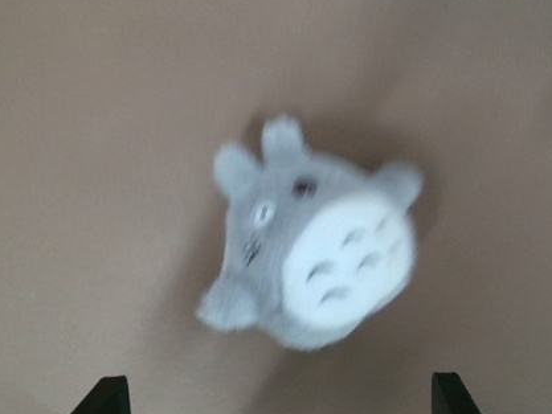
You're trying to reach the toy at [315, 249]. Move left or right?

Right

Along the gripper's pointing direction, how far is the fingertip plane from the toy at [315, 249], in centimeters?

4.1 cm

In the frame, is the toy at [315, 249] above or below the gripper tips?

Above

